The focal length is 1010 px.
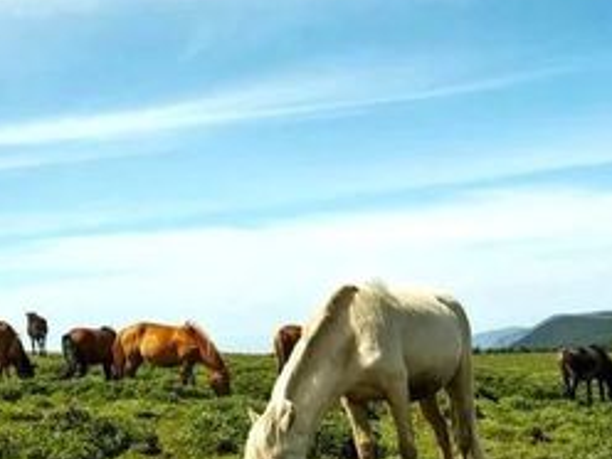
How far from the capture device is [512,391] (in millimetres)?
38562

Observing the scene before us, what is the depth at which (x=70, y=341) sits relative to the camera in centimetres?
3737

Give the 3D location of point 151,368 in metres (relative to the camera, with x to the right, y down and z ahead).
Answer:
(-6.41, 5.88, 42.21)

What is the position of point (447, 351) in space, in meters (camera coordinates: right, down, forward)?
(2.23, 1.93, 15.63)

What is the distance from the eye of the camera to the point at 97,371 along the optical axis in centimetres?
4245

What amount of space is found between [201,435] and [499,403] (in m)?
13.7

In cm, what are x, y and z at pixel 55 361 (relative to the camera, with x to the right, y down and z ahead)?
(-1217, 653, 4963)

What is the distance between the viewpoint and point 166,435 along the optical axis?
21555 millimetres

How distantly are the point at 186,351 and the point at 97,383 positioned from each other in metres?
3.79

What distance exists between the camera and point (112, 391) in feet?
99.3

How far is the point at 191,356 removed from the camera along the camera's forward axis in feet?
115

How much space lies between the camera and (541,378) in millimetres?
46103

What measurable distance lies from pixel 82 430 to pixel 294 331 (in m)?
15.3

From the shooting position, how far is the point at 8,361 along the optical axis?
123ft

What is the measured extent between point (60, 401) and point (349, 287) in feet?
51.7

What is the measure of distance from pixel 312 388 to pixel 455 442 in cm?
568

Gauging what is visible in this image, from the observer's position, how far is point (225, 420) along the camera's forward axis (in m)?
21.9
